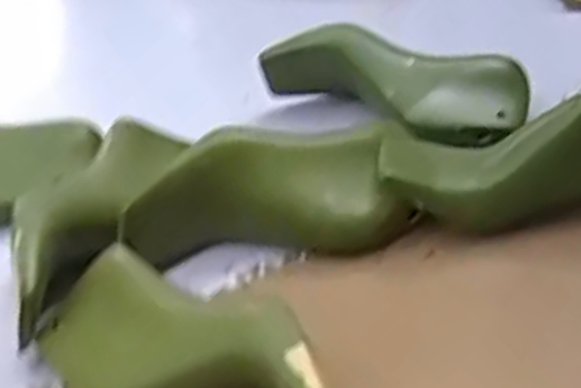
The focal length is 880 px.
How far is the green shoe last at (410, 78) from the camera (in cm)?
76.0
